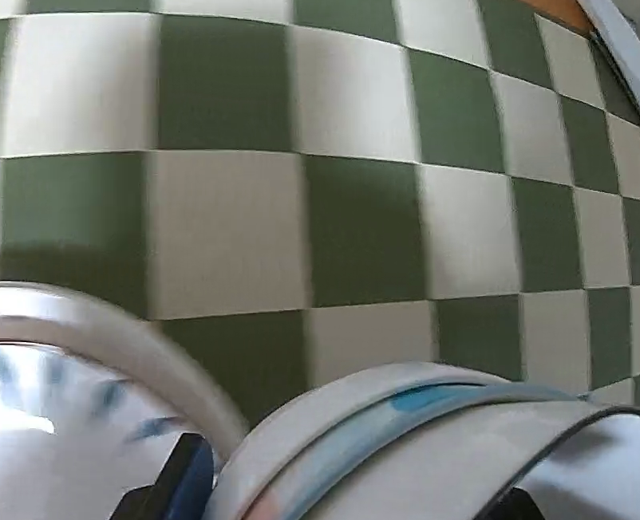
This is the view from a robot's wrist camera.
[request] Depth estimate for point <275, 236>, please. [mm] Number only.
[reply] 255
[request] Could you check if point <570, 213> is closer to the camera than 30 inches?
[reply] yes
